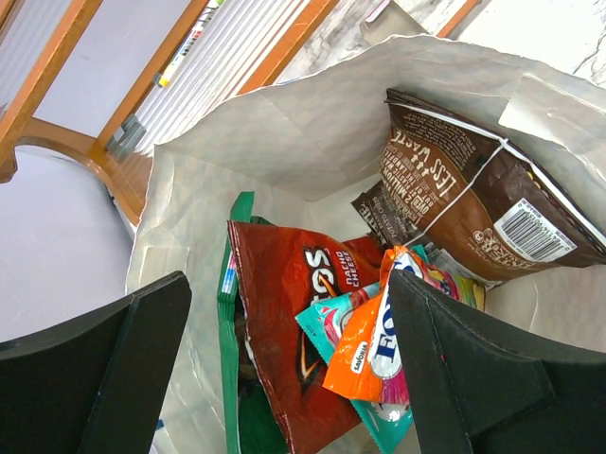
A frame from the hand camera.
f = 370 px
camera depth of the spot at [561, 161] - 7.7 inches
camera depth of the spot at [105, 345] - 3.4 inches
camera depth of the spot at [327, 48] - 19.4 inches
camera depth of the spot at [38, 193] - 21.7 inches
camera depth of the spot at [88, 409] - 3.1 inches
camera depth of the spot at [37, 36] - 10.8 inches
